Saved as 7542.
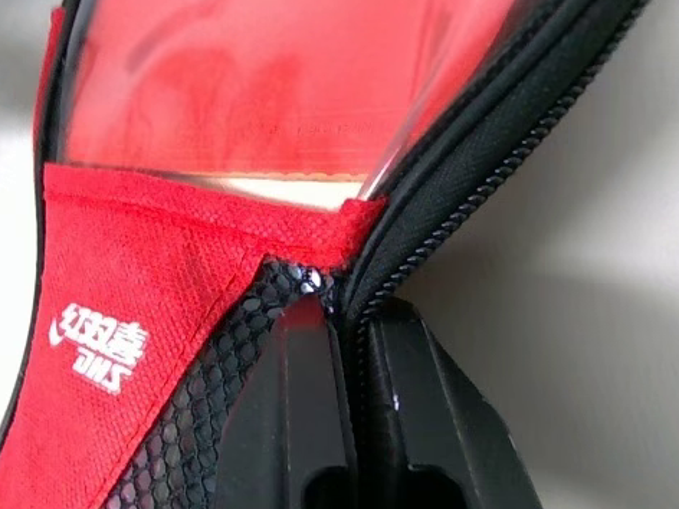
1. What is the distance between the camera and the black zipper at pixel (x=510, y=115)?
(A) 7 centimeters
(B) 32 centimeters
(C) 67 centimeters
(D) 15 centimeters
(A) 7 centimeters
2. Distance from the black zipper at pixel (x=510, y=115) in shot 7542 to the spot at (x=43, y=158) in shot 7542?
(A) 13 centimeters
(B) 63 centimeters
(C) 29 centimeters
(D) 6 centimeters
(A) 13 centimeters
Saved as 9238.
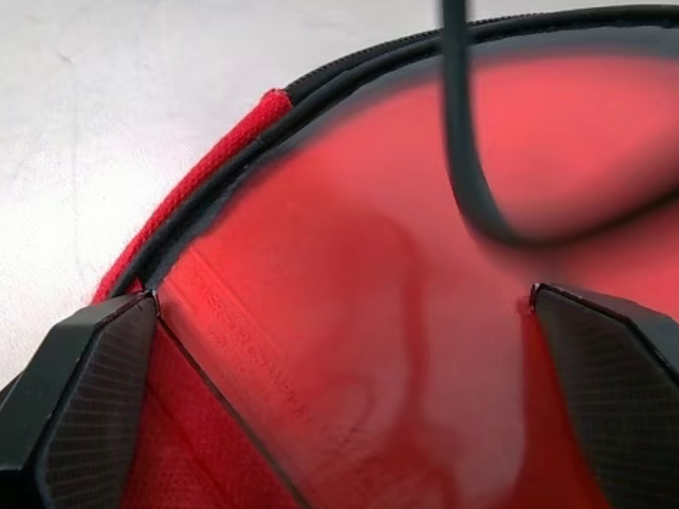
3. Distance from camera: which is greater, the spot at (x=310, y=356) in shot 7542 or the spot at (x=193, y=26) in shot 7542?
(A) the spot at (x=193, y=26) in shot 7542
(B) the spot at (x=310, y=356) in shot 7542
(A) the spot at (x=193, y=26) in shot 7542
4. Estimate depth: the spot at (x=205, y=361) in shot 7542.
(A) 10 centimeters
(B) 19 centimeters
(A) 10 centimeters
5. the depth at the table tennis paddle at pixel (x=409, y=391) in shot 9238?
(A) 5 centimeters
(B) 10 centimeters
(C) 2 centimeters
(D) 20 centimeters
(B) 10 centimeters
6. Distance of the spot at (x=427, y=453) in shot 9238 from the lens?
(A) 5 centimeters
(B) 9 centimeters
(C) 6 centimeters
(B) 9 centimeters
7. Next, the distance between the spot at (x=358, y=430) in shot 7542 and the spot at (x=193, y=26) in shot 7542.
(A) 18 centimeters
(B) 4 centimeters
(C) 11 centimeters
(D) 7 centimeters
(C) 11 centimeters
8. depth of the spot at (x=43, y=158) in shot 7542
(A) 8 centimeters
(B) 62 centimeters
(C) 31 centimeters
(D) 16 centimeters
(D) 16 centimeters
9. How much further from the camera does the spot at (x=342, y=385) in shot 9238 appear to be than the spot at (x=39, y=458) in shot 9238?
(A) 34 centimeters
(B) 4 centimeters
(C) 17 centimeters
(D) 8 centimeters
(B) 4 centimeters
